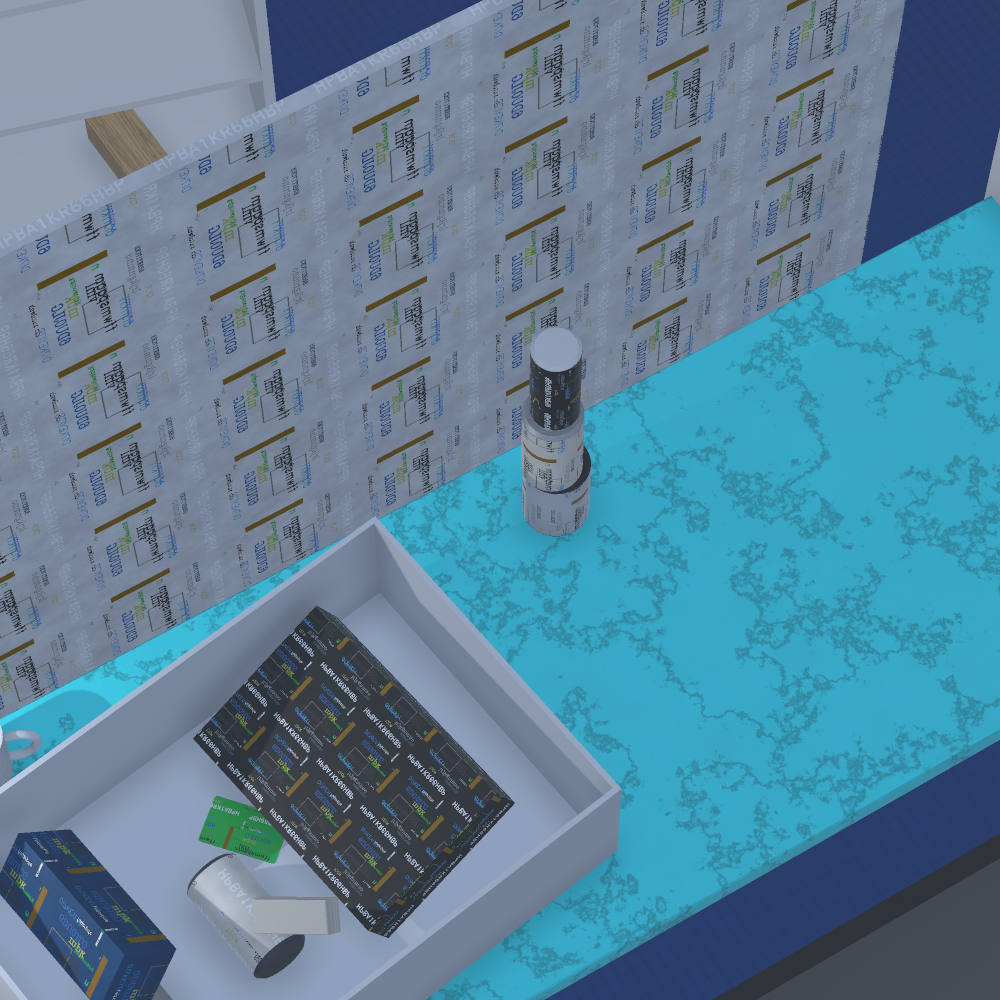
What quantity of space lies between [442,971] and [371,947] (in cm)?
9.5

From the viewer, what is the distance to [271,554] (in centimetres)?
437.0

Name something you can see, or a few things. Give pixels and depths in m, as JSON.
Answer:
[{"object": "can", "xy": [551, 452], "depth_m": 3.706}]

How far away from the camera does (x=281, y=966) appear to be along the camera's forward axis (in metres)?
3.643

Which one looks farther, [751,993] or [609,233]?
[609,233]

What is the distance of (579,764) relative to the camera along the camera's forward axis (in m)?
3.616

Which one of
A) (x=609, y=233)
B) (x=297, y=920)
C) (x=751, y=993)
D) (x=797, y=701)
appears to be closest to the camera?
(x=751, y=993)

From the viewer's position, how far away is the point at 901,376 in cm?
397.9

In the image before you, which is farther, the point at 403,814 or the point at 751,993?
the point at 403,814

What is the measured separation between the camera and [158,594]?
168.92 inches

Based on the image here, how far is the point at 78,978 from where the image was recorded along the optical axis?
3.529 meters

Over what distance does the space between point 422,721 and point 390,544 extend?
0.197 m

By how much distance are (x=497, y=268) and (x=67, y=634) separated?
69.0 centimetres

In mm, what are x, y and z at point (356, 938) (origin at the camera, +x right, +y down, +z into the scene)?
(-149, 455, 3672)

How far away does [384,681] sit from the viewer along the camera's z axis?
144.12 inches

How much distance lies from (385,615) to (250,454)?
0.375 m

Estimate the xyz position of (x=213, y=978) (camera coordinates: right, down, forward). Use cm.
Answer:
(-29.6, 49.4, 365.3)

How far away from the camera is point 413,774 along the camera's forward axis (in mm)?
3623
